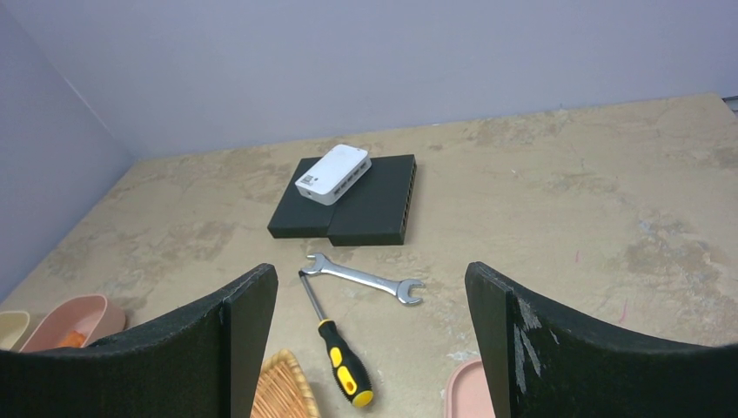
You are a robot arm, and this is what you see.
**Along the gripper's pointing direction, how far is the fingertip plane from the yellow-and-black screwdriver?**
It's 54 millimetres.

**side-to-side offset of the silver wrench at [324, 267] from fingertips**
It's 65 millimetres to the left.

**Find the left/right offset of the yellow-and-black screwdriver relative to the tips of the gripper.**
It's 23 millimetres to the left.

